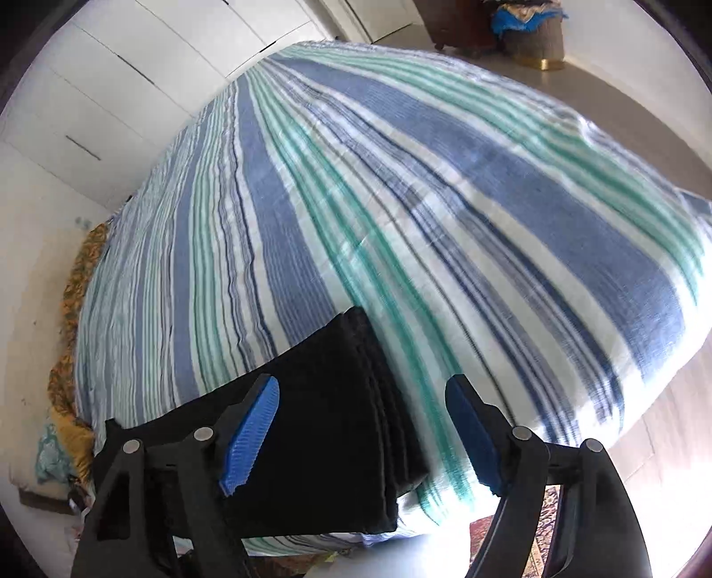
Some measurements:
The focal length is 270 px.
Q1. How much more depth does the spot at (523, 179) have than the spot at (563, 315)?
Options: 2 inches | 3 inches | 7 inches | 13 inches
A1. 2 inches

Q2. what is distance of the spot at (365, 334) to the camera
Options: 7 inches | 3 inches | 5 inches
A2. 7 inches

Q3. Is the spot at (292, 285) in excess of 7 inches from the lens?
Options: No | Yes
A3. Yes

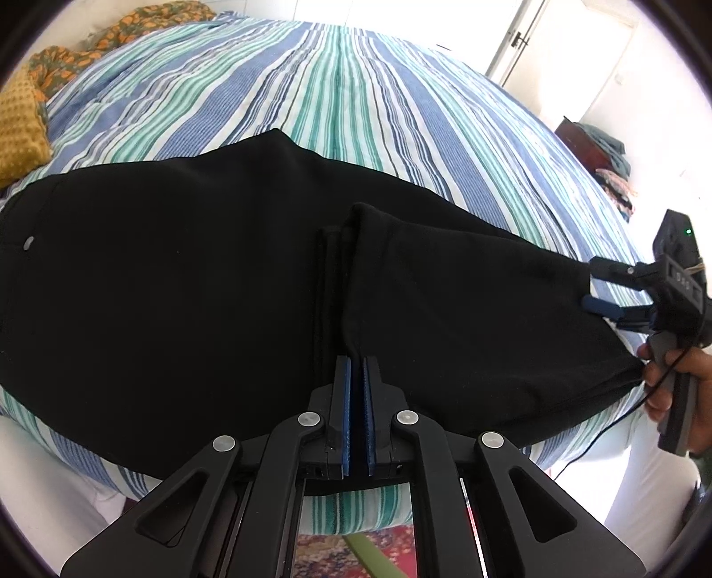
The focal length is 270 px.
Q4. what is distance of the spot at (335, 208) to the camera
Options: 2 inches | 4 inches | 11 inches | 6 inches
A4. 6 inches

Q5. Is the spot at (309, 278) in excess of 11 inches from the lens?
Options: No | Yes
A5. No

